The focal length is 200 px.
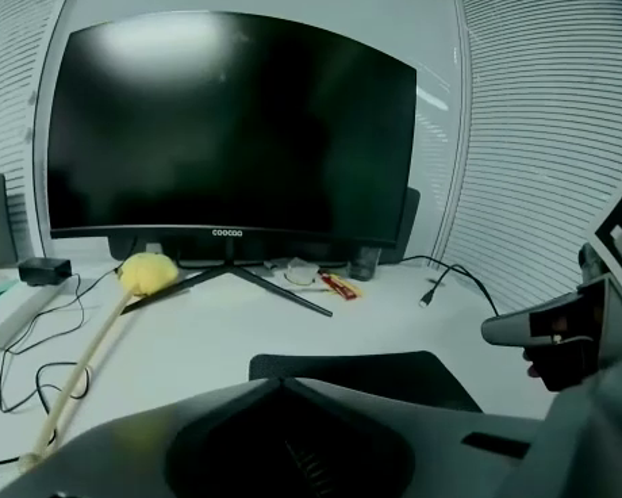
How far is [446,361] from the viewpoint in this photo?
260 millimetres

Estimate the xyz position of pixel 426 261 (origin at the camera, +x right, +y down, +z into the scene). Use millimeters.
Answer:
(464, 41, 778)

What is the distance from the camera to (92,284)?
0.231 m

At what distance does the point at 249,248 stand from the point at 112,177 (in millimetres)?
295

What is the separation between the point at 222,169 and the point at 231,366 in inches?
9.87

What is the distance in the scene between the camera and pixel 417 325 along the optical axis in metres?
0.342

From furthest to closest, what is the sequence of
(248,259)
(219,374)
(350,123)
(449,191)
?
(449,191) > (248,259) > (350,123) > (219,374)

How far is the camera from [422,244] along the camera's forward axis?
0.751 m

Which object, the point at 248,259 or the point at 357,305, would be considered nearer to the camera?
the point at 357,305

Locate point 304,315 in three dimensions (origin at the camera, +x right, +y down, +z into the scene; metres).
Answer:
(-0.008, 0.103, 0.302)

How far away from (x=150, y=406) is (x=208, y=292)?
201 millimetres

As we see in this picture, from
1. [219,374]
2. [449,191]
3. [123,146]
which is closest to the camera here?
[219,374]

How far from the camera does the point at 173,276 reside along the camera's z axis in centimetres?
27.8

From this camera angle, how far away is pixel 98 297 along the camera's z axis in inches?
8.39

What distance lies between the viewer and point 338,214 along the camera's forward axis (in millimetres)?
333

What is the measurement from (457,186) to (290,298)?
786 mm

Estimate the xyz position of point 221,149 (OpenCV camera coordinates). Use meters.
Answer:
(-0.118, -0.139, 0.252)

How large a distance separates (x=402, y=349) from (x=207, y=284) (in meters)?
0.330

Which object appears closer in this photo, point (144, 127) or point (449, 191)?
point (144, 127)

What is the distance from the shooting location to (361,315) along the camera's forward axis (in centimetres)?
33.7

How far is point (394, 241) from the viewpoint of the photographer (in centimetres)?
38.4

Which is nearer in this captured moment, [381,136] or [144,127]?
[144,127]

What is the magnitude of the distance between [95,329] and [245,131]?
33.2 centimetres
